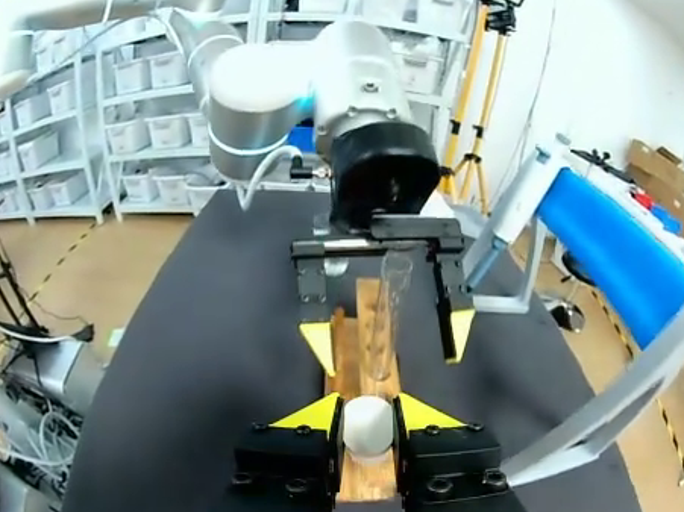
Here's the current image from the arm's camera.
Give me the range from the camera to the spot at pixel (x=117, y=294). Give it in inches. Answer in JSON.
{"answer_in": 58.0}
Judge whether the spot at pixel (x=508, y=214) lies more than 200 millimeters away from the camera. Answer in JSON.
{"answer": true}
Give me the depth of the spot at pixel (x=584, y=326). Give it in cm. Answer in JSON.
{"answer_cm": 153.6}
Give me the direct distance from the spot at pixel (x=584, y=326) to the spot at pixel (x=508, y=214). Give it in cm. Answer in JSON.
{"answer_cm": 184.4}
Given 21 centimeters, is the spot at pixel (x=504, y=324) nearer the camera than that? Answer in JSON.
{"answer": false}
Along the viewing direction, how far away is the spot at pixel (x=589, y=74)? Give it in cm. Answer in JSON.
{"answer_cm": 180.0}
